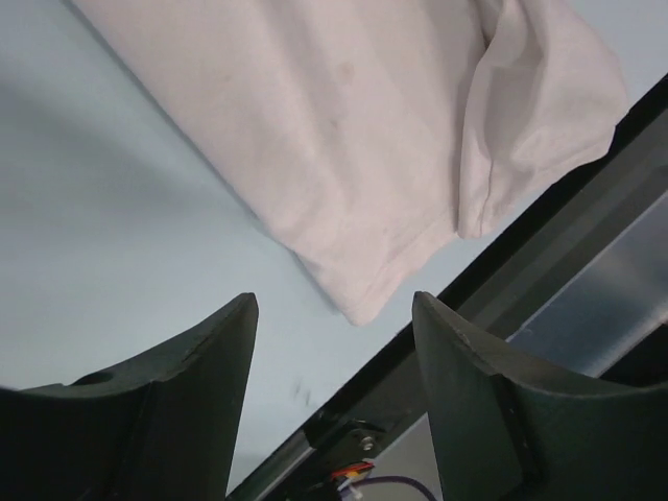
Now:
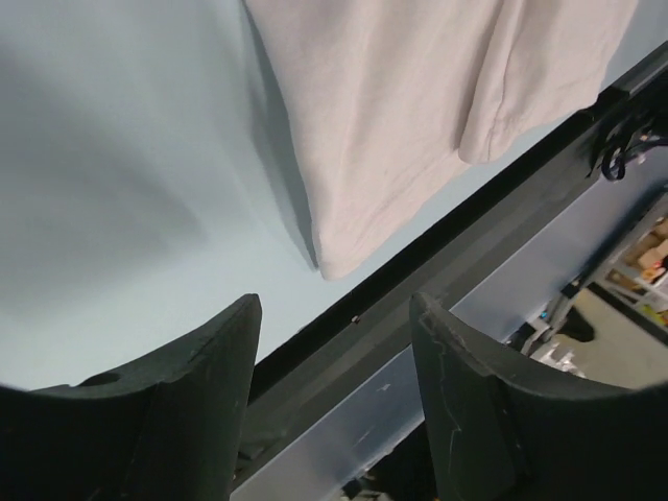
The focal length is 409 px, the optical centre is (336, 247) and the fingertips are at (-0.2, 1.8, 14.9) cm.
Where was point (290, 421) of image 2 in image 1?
[413, 401]
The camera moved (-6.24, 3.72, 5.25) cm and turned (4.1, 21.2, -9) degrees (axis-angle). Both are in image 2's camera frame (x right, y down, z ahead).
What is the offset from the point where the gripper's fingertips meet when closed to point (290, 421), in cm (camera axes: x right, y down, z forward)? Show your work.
Same point in image 1: (413, 401)
Lens distortion: small
Corrected for the turn = (413, 401) rotated by (-4.1, -21.2, 9) degrees = (232, 436)
Disparity in x = 232 - 290 = -58 px
Pixels from centre = 232 - 336 = -104 px
Depth = (focal length * move right - pixels from centre * move ahead) / disparity = (409 * (-6.24) - (-104) * 5.25) / (-58) = (-2552.16 - (-546)) / (-58) = -2006.16 / (-58) = 34.6 cm
Right of the camera = (x - centre x) * depth / focal length = (290 - 336) * 34.6 / 409 = -3.9 cm
Down from the camera = (y - centre y) * depth / focal length = (421 - 247) * 34.6 / 409 = 14.7 cm
From the fingertips = (right, down, depth) - fingertips = (-3.9, 14.7, 34.6) - (-0.2, 1.8, 14.9) = (-3.7, 12.9, 19.7) cm
Between the fingers? no
